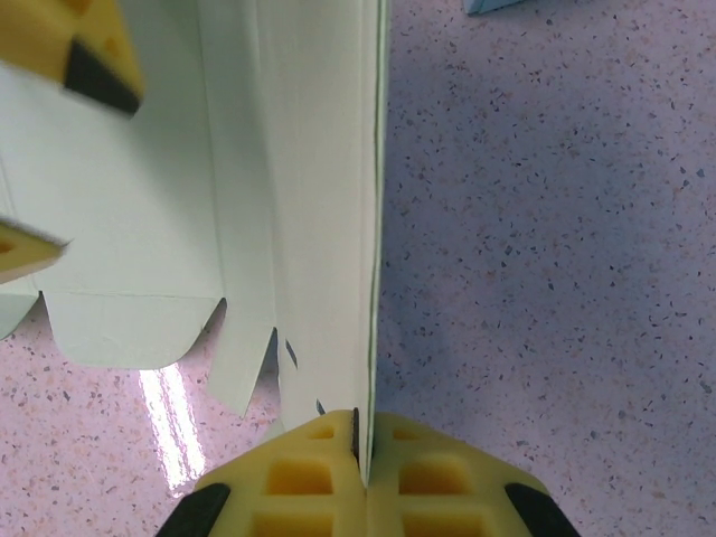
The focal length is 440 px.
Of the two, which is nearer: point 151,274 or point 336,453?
point 336,453

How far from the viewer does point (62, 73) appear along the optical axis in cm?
12.4

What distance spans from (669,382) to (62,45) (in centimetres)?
28.2

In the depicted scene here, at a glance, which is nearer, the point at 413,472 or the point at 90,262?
the point at 413,472

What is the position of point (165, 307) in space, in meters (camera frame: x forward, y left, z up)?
(0.221, 0.099, -0.017)

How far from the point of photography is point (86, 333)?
21.9 cm

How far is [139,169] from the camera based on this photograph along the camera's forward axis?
198 millimetres

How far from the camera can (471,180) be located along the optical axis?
0.741 ft

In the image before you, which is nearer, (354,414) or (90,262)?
(354,414)

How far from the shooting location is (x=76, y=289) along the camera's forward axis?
21.7cm

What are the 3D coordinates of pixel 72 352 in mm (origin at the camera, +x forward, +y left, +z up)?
(222, 147, -41)

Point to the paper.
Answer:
(313, 168)

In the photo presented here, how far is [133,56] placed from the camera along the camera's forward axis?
0.123m

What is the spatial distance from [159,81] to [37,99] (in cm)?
5.4

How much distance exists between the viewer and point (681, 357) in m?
0.219

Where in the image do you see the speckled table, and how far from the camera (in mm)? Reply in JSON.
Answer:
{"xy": [537, 224], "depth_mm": 224}

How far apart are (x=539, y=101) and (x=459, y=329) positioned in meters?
0.126

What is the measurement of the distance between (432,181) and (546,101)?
0.073 metres

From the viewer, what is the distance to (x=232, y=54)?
17.9 centimetres
